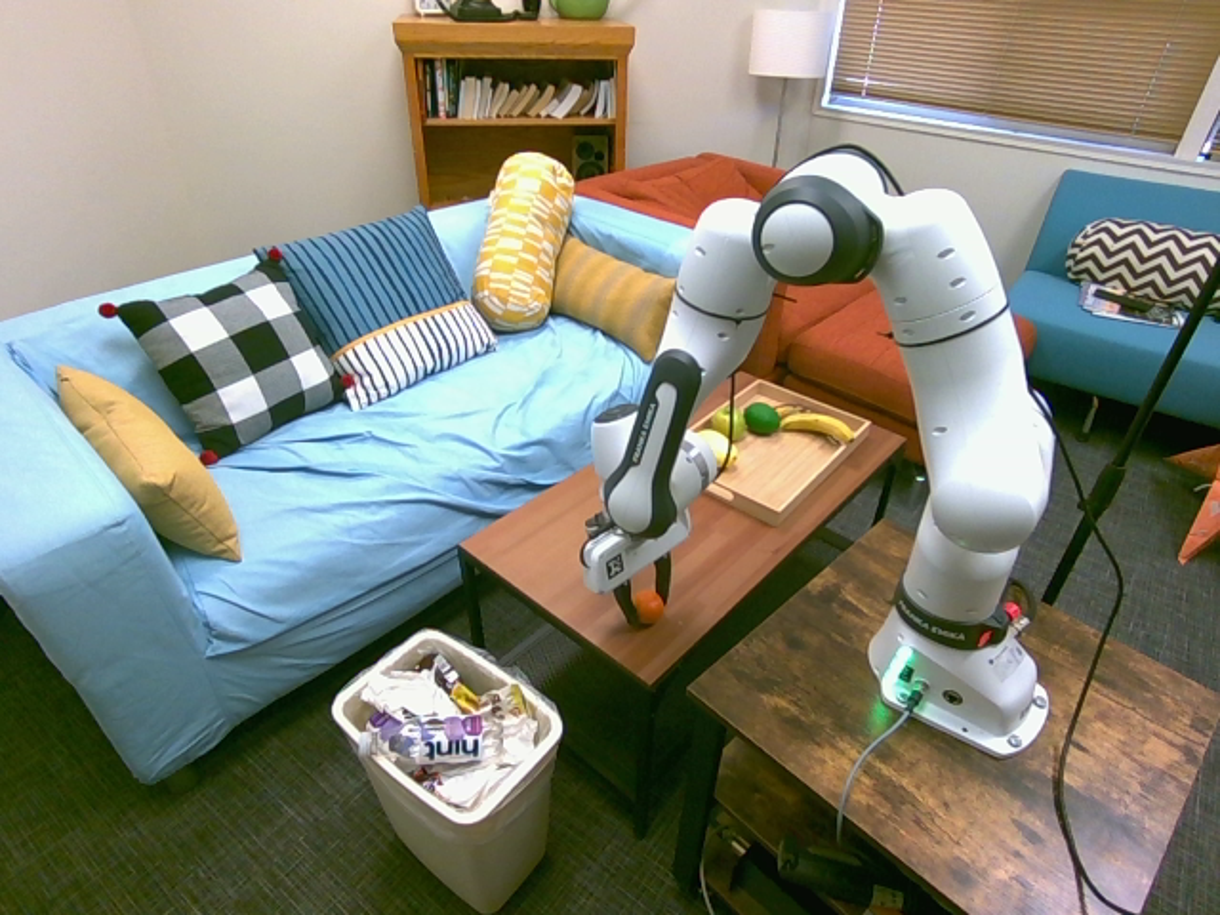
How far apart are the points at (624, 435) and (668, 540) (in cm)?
21.9
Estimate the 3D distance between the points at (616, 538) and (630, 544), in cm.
3.1
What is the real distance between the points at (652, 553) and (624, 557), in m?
0.06
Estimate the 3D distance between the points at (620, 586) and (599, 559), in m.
0.07
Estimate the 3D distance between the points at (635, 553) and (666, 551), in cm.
6.7
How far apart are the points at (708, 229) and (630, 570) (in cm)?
51.4
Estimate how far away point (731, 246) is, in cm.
81.8
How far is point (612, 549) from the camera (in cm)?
108.8
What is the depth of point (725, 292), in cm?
84.0
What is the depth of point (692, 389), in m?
0.87
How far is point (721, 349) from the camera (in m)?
0.87
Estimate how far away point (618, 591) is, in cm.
113.9
